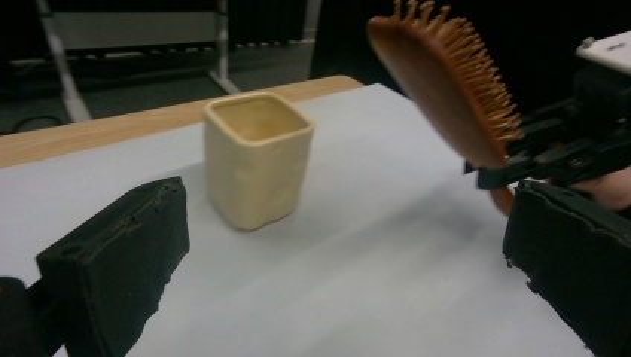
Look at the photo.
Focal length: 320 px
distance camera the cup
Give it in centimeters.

34.9

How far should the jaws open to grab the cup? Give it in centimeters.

9.7

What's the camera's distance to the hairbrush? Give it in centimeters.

18.1

